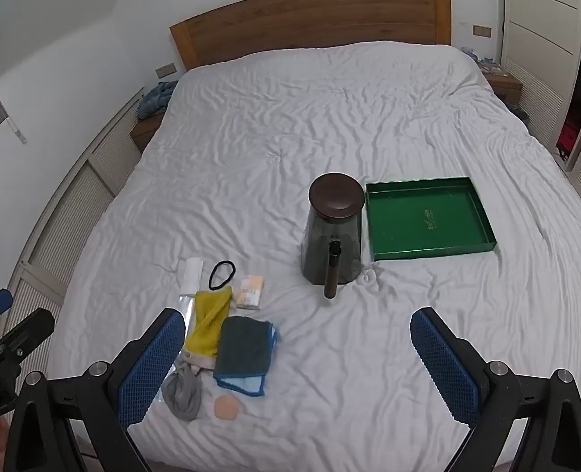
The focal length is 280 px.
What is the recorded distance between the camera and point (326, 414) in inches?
16.37

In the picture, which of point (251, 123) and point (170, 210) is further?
point (251, 123)

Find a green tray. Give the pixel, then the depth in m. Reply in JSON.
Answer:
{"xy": [428, 218], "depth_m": 0.597}

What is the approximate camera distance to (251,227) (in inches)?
27.40

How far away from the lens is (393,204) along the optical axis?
0.645m

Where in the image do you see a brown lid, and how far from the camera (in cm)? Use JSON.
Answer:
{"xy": [337, 195], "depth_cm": 43.1}

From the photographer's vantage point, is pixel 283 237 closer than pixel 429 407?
No

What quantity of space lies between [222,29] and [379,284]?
5.612ft

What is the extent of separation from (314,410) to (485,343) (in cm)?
34.1

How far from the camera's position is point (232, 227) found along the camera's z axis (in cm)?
70.8

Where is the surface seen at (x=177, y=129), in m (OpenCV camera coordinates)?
(-0.523, -0.483, 1.147)

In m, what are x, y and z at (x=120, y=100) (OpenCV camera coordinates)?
(-1.221, -0.947, 1.560)

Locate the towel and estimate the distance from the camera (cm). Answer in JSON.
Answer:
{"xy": [245, 355], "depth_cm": 48.9}

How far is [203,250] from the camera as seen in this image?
68.6 centimetres

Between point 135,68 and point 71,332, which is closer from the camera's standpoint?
point 71,332

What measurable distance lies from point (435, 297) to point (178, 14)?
199.6 centimetres

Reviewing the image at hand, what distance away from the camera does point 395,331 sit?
0.476 m

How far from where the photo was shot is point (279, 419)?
1.396ft

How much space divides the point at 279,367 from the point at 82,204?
152.9cm

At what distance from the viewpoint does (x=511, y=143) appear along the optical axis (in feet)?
2.171
